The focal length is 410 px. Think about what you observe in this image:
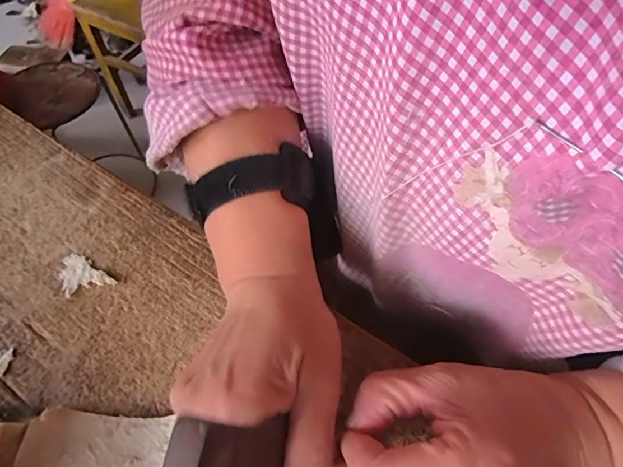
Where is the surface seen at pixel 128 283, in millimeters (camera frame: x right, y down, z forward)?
(-128, 35, 290)

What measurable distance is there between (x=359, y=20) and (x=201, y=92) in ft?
0.291

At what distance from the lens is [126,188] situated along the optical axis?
0.338 metres

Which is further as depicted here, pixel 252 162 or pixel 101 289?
pixel 101 289

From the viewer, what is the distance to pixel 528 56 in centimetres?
12.9

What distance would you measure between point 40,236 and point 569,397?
35.1cm

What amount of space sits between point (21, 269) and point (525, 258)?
0.322 m

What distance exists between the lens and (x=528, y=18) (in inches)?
4.86

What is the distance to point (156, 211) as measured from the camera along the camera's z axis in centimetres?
32.4

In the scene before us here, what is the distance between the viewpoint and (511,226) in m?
0.160

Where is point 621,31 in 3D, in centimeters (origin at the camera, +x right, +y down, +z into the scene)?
(8.0, -5.2, 10.7)

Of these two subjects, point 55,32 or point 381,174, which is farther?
point 55,32

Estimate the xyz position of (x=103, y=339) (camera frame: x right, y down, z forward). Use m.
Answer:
(-0.135, 0.069, 0.268)

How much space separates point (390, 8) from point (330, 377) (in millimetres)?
151

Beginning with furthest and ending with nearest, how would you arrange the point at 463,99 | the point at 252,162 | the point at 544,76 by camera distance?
the point at 252,162, the point at 463,99, the point at 544,76

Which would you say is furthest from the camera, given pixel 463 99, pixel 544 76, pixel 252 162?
pixel 252 162

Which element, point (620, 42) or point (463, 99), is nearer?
point (620, 42)

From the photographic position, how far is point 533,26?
124 mm

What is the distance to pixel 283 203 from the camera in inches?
8.76

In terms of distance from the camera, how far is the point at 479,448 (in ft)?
0.489

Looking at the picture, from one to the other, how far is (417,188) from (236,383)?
0.117m

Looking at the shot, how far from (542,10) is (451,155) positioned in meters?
0.059

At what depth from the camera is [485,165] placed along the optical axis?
0.159 meters
